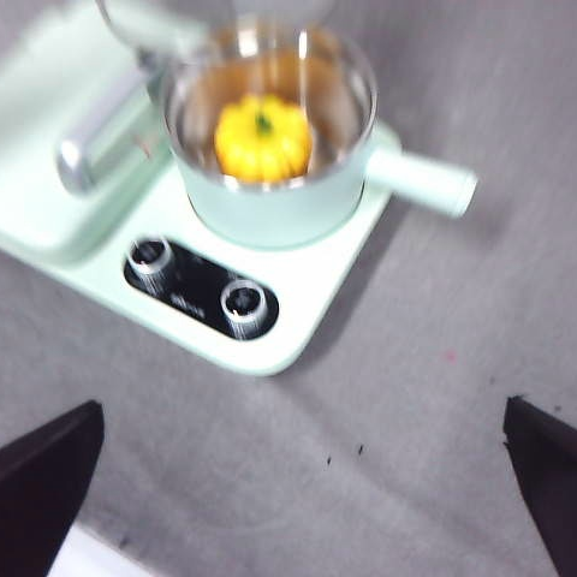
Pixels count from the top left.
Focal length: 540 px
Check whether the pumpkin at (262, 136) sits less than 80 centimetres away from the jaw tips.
Yes.

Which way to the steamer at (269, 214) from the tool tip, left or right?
I'm going with left.

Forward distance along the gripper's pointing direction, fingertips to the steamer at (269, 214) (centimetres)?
It's 28.1 centimetres.

